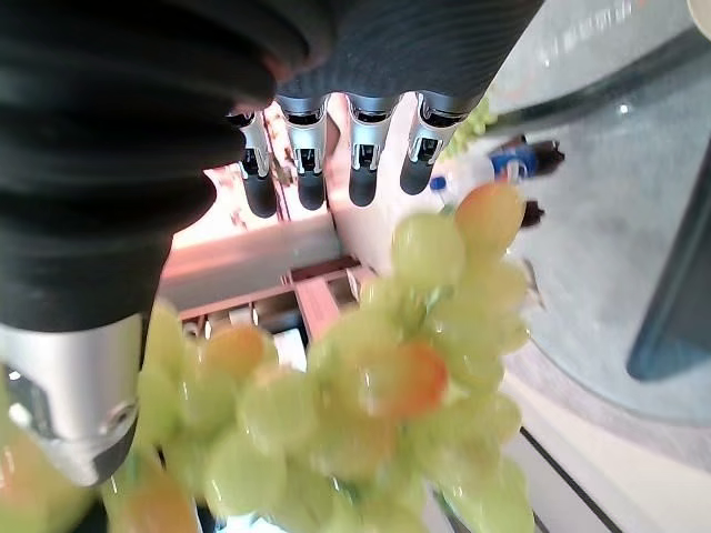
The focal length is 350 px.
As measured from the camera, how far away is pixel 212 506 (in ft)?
0.309

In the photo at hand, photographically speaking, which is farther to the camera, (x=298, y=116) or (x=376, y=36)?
(x=298, y=116)

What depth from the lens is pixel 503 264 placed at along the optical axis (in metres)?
0.119

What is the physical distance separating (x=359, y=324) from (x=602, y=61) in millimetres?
653

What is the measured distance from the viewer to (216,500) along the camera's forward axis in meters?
0.093

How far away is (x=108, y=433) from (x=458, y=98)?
5.41 inches

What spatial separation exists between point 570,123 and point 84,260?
0.728 metres

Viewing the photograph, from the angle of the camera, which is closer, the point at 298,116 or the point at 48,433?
the point at 48,433

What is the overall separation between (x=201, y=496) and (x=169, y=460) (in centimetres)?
1.4

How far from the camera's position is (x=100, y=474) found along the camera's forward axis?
0.084 metres

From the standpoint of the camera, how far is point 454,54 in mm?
87

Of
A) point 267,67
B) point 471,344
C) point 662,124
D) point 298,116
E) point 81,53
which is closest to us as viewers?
point 81,53

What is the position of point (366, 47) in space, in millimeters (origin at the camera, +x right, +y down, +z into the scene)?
(6, -54, 81)

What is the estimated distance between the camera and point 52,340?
0.180 ft

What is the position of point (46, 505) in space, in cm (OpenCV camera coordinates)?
(-7.6, 5.7, 9.0)

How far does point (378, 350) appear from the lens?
0.106m

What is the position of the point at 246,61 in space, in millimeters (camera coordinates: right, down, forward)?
(-16, -38, 60)

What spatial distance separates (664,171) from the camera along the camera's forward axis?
47.1 centimetres

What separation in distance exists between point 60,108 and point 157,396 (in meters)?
0.093

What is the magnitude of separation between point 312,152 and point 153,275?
0.123 meters

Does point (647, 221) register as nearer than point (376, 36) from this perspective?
No

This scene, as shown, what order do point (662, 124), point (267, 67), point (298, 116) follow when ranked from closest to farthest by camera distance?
1. point (267, 67)
2. point (298, 116)
3. point (662, 124)

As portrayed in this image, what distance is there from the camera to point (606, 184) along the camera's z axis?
0.555 m
